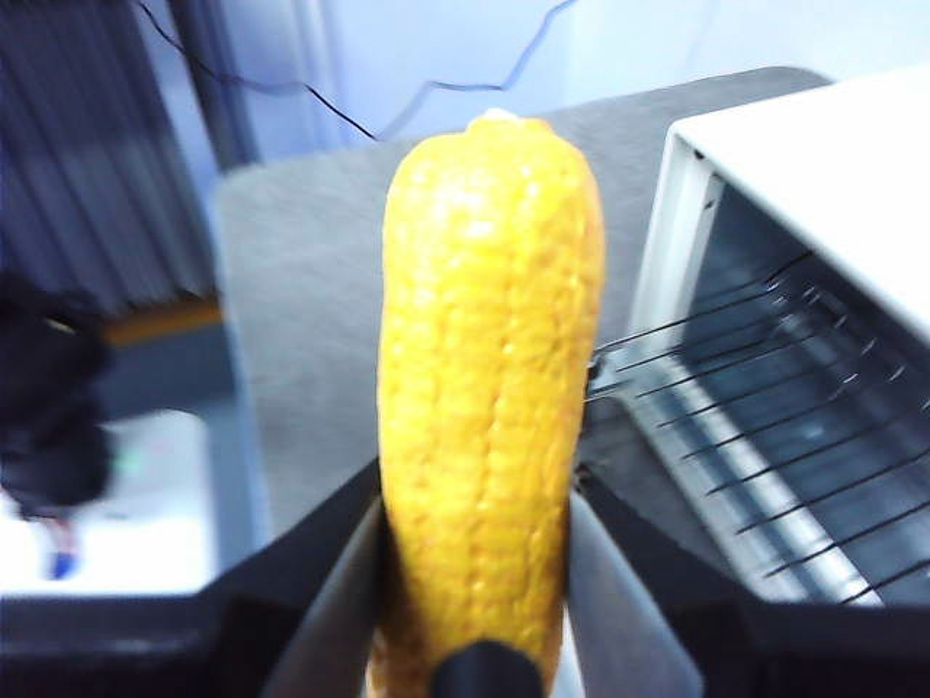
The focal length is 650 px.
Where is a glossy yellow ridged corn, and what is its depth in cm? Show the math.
Location: (487, 378)
Endpoints: (377, 402), (582, 410)
Span in pixels = √((582 − 377)² + (410 − 402)²) = 205 px
Actual span ≈ 3.3 cm
Distance = focal length × actual span / span in pixels = 650 × 3.3 / 205 = 10.5 cm
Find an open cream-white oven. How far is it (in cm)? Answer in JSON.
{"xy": [814, 291], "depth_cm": 45.5}
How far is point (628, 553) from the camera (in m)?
0.09
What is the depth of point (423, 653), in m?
0.11
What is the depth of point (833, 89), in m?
0.38
